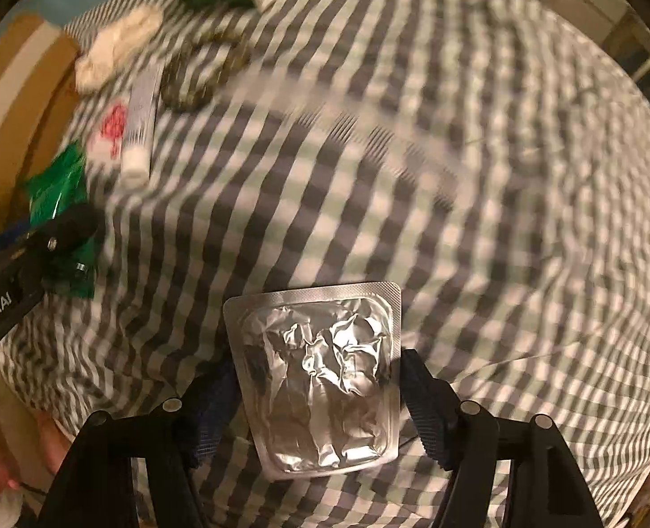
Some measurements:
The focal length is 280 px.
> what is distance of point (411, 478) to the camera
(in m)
0.110 m
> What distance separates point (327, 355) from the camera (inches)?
4.2 in
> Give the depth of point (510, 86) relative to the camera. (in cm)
12.3 cm
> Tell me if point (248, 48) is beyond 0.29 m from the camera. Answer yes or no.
No
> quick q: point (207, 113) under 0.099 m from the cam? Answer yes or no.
No
